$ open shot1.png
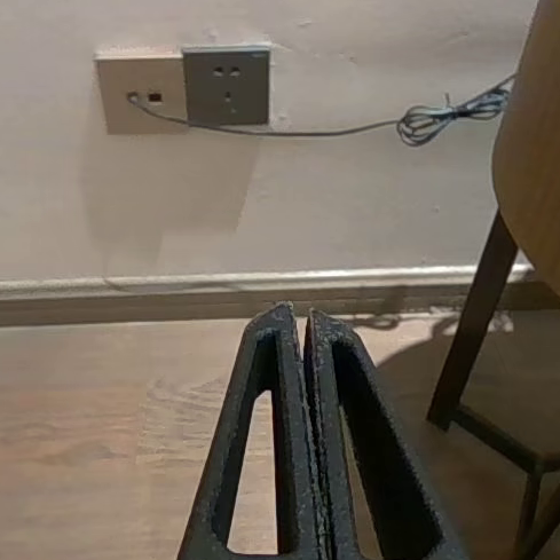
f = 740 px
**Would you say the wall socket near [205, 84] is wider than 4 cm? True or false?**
true

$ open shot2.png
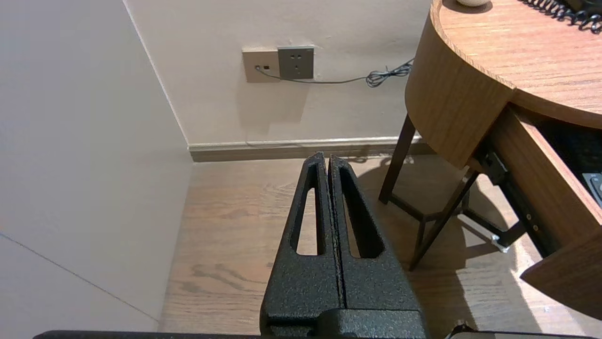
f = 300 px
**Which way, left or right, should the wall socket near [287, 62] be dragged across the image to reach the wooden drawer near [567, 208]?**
right

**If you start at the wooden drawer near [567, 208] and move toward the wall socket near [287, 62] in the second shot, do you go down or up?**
up

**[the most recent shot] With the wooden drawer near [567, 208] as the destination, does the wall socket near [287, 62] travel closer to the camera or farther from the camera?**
closer

